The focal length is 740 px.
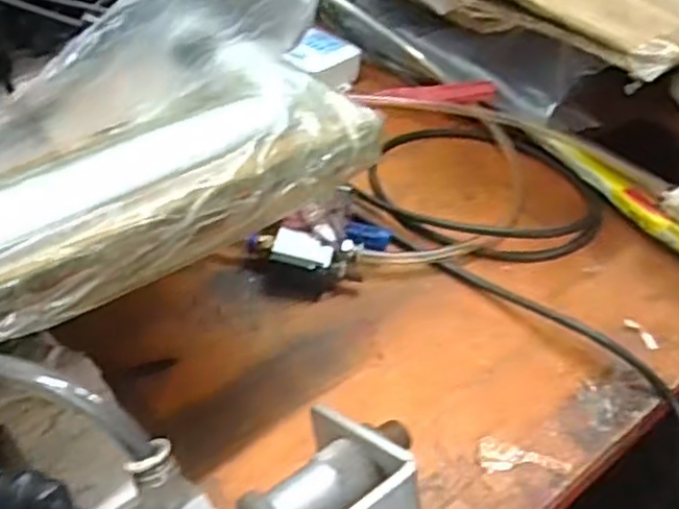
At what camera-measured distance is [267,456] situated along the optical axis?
35.3 cm

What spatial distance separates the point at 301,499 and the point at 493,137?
0.39m

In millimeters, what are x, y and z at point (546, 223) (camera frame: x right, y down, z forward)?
(141, -21, 517)

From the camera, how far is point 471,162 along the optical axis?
56.7 centimetres

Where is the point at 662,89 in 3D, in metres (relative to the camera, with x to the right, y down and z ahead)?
(0.284, -0.146, 0.673)

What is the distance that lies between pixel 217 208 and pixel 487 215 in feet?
0.92

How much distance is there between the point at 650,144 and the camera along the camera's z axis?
714 millimetres

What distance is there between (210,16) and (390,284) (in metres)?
0.21

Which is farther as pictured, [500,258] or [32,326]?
[500,258]

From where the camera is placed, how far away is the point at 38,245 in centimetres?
24.0

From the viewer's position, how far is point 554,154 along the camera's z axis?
568 millimetres

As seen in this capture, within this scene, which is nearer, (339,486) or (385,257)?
(339,486)

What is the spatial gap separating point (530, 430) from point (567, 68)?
32.3 cm

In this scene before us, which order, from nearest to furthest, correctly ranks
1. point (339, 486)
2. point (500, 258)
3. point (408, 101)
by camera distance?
1. point (339, 486)
2. point (500, 258)
3. point (408, 101)

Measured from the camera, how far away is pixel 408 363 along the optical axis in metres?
0.41

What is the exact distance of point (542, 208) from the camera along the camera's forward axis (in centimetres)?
52.8

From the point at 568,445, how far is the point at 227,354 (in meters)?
0.18

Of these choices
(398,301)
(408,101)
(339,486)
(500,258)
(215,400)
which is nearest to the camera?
(339,486)

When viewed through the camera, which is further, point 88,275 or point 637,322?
point 637,322

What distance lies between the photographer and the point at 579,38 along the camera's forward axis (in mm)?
488

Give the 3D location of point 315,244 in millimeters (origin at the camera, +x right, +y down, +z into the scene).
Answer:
(-14, -6, 439)

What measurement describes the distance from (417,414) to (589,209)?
23.3 centimetres

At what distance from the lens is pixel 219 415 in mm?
370
